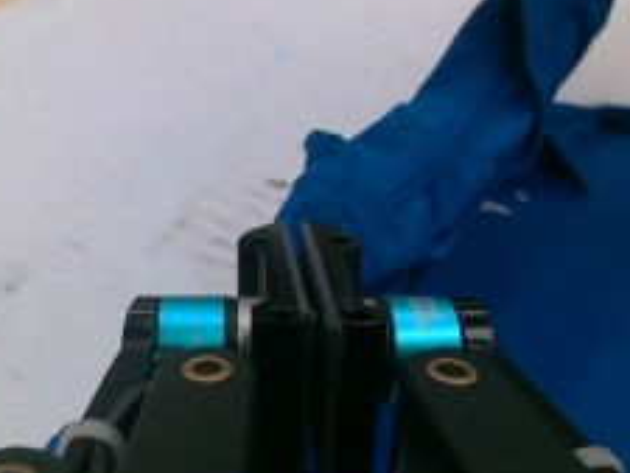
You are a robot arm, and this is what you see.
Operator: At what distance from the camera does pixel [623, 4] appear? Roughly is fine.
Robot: Approx. 44 centimetres.
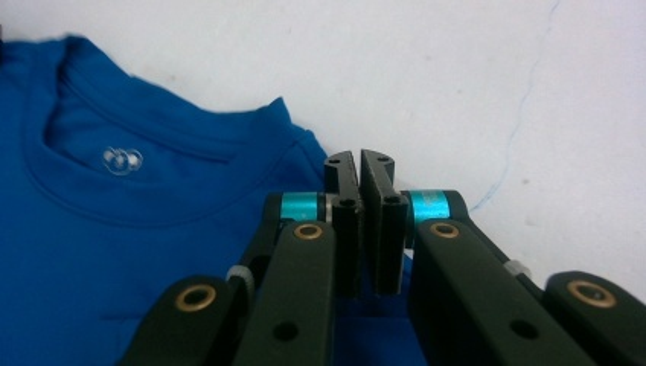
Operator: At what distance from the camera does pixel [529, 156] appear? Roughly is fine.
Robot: Approx. 12 centimetres.
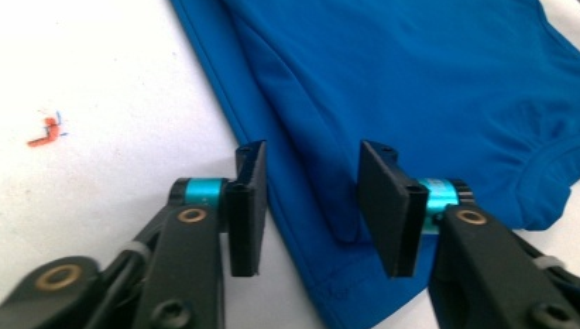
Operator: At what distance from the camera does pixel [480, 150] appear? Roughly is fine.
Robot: Approx. 17 centimetres.
